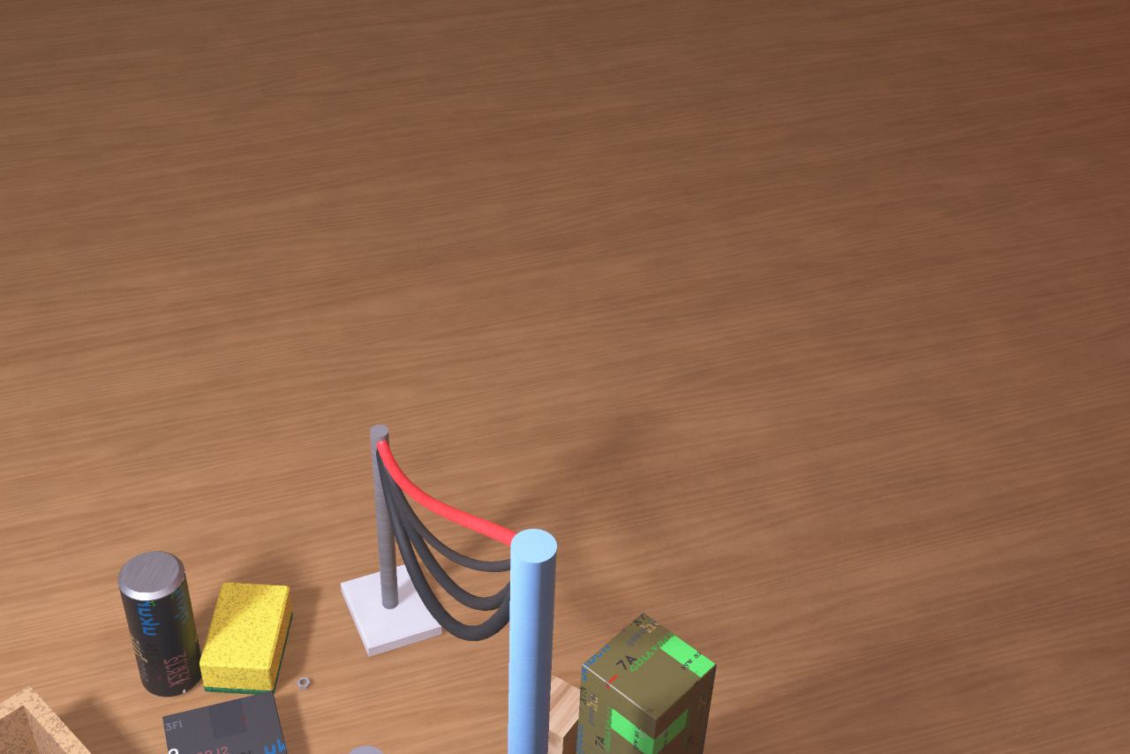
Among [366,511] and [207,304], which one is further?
[207,304]

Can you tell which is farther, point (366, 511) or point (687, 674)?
point (366, 511)

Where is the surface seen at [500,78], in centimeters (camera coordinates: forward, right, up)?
(211.0, -8.9, 41.1)

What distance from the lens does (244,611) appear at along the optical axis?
1.34m

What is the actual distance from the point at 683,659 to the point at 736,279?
0.74 m

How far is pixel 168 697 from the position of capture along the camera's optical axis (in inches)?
51.50

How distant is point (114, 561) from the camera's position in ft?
4.68

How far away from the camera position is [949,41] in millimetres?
2231

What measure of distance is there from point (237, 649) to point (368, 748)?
0.23 metres

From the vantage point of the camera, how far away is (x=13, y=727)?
3.991 feet

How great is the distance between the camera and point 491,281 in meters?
1.77

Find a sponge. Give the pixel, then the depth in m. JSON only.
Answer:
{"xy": [246, 638], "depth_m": 1.315}

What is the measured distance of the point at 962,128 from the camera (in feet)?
6.73

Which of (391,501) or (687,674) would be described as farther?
(391,501)

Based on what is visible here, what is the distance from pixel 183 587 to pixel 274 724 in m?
0.14

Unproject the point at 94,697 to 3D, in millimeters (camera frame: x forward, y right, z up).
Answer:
(1311, -402, -273)

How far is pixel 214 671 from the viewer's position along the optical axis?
1.30m

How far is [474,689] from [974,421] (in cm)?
62.3
